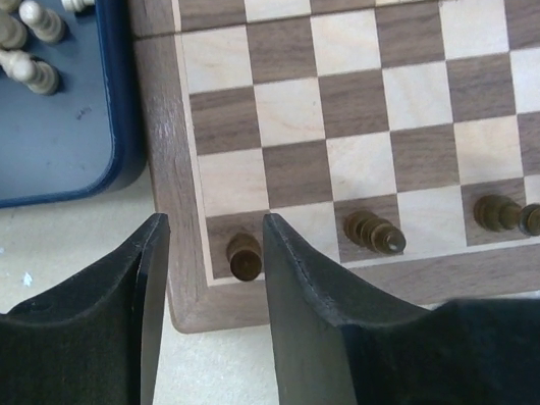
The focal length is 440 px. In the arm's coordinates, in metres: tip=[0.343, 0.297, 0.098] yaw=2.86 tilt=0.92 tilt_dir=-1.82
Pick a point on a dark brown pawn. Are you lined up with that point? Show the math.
Dark brown pawn: at (243, 247)
Where the gripper would land if it went straight down: (222, 212)
Offset right in the picture ≈ 0.010 m
Offset up in the picture ≈ -0.016 m
Picture right, in the arm's axes = (cos(yaw), sin(yaw)) = (cos(2.86), sin(2.86)) = (-0.961, 0.278)
Picture up, in the arm's axes = (-sin(yaw), cos(yaw)) = (-0.278, -0.961)
Move = offset right × picture right + offset up × picture up = 0.010 × (-0.961, 0.278) + (-0.016) × (-0.278, -0.961) = (-0.005, 0.018) m
New position = tip + move = (0.343, 0.297) + (-0.005, 0.018) = (0.338, 0.315) m
Distance to move = √((-0.005)² + 0.018²) = 0.019 m
Lined up (within 0.02 m)? 0.019 < 0.02, so yes
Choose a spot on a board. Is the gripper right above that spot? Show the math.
Board: at (390, 68)
Where the gripper would land if it went straight down: (222, 212)
Offset right in the picture ≈ 0.079 m
Offset up in the picture ≈ 0.068 m
Picture right, in the arm's axes = (cos(yaw), sin(yaw)) = (cos(2.86), sin(2.86)) = (-0.961, 0.278)
Picture up, in the arm's axes = (-sin(yaw), cos(yaw)) = (-0.278, -0.961)
Move = offset right × picture right + offset up × picture up = 0.079 × (-0.961, 0.278) + 0.068 × (-0.278, -0.961) = (-0.095, -0.043) m
New position = tip + move = (0.343, 0.297) + (-0.095, -0.043) = (0.248, 0.254) m
Distance to move = √((-0.095)² + (-0.043)²) = 0.104 m
Lined up (within 0.02 m)? 0.104 ≥ 0.02, so no
